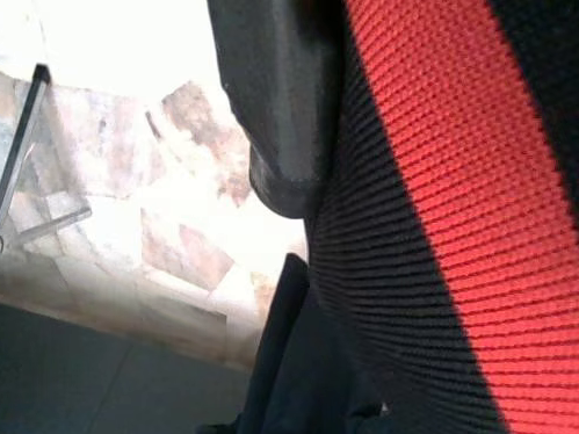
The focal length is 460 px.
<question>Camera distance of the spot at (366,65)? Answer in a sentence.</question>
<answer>It's roughly 2.4 inches from the lens.</answer>
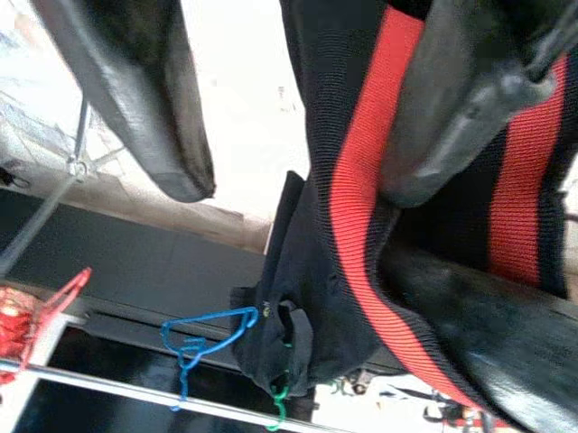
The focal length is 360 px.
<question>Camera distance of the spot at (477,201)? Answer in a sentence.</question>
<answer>It's roughly 3.7 inches from the lens.</answer>
